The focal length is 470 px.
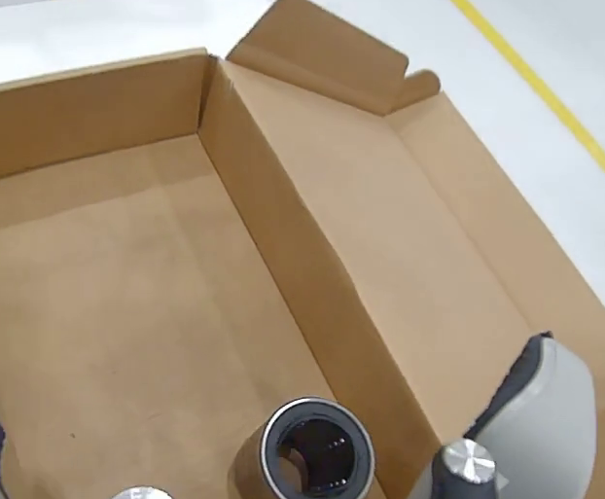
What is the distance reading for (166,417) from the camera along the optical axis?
246 mm

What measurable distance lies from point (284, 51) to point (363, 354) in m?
0.215

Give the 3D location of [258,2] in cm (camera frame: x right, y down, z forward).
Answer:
(-4.6, -23.2, 47.3)

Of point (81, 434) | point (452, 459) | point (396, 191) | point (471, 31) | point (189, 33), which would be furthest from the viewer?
point (471, 31)

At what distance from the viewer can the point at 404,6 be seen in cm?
184.7

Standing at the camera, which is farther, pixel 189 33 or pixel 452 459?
pixel 189 33

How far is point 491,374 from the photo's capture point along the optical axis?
0.282m

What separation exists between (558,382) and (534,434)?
0.46 inches

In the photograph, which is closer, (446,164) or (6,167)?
(6,167)

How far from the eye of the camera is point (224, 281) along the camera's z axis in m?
0.304

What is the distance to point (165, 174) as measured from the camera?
1.104 feet

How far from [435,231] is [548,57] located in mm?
1925

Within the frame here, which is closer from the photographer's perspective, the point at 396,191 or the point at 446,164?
the point at 396,191

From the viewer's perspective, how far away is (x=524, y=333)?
36.7cm

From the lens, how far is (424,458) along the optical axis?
0.229m

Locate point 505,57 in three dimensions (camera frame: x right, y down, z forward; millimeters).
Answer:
(703, -674, 1861)

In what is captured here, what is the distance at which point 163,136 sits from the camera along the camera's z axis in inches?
13.72

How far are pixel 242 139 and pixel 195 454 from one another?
0.198 meters

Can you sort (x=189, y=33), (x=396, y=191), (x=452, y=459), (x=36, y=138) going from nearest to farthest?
(x=452, y=459)
(x=36, y=138)
(x=396, y=191)
(x=189, y=33)

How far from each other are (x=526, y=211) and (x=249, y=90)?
0.264 metres

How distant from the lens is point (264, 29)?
31.9 cm

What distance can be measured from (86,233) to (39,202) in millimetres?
40

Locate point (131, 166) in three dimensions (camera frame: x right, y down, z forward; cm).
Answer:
(-12.5, -6.0, 33.2)
